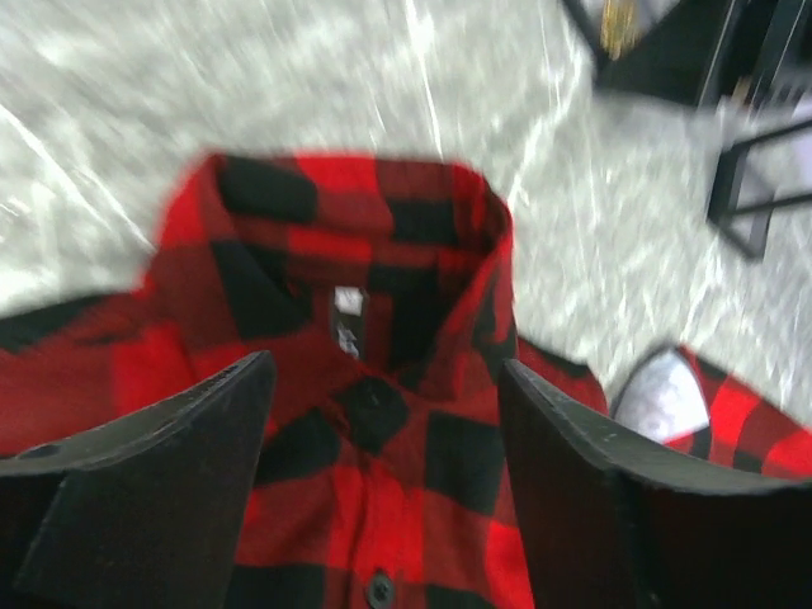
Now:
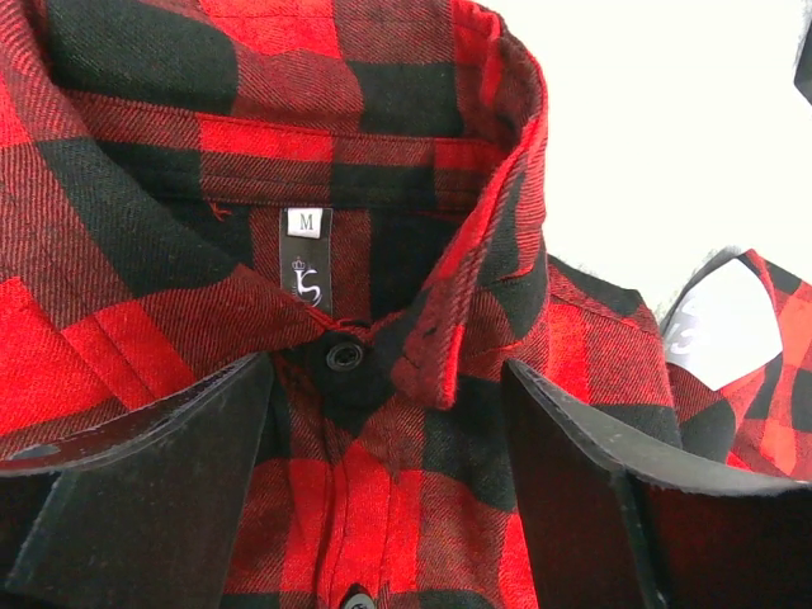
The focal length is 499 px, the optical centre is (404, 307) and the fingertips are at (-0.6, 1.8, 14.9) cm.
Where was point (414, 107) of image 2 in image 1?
[425, 228]
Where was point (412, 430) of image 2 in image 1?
[417, 457]
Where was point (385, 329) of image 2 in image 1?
[403, 374]
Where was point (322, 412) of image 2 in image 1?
[353, 439]
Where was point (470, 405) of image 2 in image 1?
[458, 439]
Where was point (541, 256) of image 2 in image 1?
[512, 330]
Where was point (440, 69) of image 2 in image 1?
[443, 204]
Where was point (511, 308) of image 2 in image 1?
[491, 364]
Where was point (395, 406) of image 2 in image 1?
[405, 437]
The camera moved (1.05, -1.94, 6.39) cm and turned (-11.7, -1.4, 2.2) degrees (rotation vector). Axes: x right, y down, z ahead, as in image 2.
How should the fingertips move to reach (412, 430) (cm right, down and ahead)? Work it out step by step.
Match in image 1: (417, 457)
Lens distortion: small
With the camera's turn undone = (417, 457) rotated by (11.7, 1.4, -2.2) degrees = (432, 350)
Parallax in y = 350 − 430 = -80 px
Pixels from centre = 350 − 307 = 43 px
Depth = (focal length × move down − pixels from centre × move ahead) ÷ parallax = (499 × (-1.94) − 43 × 6.39) ÷ (-80) = (-968.06 − 274.77) ÷ (-80) = -1242.83 ÷ (-80) = 15.5 cm
Right of the camera = (x − centre x) × depth ÷ focal length = (412 − 404) × 15.5 ÷ 499 = 0.2 cm
Down from the camera = (y − centre y) × depth ÷ focal length = (430 − 307) × 15.5 ÷ 499 = 3.8 cm
Offset = (right, down, depth) − fingertips = (0.2, 3.8, 15.5) − (-0.6, 1.8, 14.9) = (0.8, 2.0, 0.6) cm
Would closing now pinch that exact spot? maybe
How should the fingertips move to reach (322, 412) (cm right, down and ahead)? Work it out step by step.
Match in image 1: (353, 439)
Lens distortion: small
With the camera's turn undone = (353, 439) rotated by (11.7, 1.4, -2.2) degrees = (370, 336)
Parallax in y = 336 − 412 = -76 px
Pixels from centre = 336 − 307 = 29 px
Depth = (focal length × move down − pixels from centre × move ahead) ÷ parallax = (499 × (-1.94) − 29 × 6.39) ÷ (-76) = (-968.06 − 185.31) ÷ (-76) = -1153.37 ÷ (-76) = 15.2 cm
Right of the camera = (x − centre x) × depth ÷ focal length = (322 − 404) × 15.2 ÷ 499 = -2.5 cm
Down from the camera = (y − centre y) × depth ÷ focal length = (412 − 307) × 15.2 ÷ 499 = 3.2 cm
Offset = (right, down, depth) − fingertips = (-2.5, 3.2, 15.2) − (-0.6, 1.8, 14.9) = (-1.9, 1.4, 0.3) cm
Would closing now pinch that exact spot? maybe
